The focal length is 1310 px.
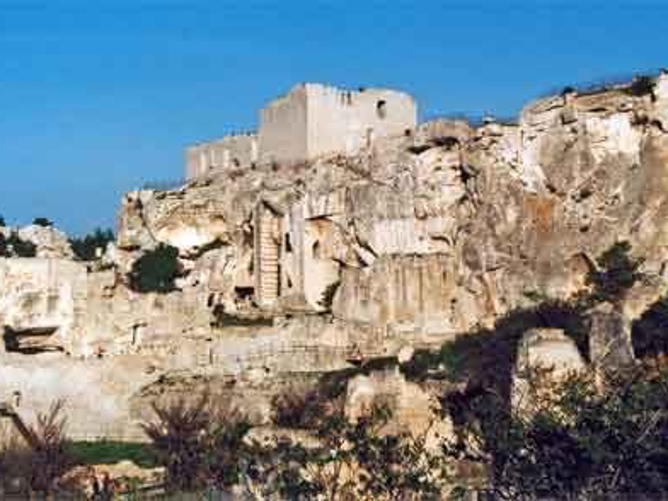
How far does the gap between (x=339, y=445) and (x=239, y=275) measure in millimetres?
27932

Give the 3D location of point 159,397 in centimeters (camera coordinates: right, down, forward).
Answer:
(-510, 431, 3836)

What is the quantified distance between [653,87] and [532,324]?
8.54 meters

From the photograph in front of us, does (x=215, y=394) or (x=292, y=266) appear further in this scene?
(x=292, y=266)

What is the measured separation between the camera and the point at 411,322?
42718mm

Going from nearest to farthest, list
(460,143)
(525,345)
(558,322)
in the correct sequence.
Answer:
(525,345), (558,322), (460,143)

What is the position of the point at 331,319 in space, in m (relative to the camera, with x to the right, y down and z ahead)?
(-0.08, 2.20, 41.65)

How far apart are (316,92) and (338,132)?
176 centimetres

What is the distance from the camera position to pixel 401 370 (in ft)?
117

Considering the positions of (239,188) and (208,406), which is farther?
(239,188)

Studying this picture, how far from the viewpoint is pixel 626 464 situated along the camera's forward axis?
853 inches

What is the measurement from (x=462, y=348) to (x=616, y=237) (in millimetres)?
5729

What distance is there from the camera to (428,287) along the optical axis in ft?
141

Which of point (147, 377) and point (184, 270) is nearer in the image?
point (147, 377)

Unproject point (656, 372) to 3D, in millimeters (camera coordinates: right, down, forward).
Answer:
(6556, 2475, 26301)

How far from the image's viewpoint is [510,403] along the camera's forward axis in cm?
2883

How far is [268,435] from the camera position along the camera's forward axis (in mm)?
25232

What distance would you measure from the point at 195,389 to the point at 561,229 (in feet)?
40.3

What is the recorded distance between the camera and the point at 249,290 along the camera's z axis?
49393mm

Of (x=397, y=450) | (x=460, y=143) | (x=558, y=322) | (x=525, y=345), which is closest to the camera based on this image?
(x=397, y=450)

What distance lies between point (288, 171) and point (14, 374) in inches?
562

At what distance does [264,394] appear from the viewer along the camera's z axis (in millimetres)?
37906

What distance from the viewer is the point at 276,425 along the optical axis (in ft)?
103
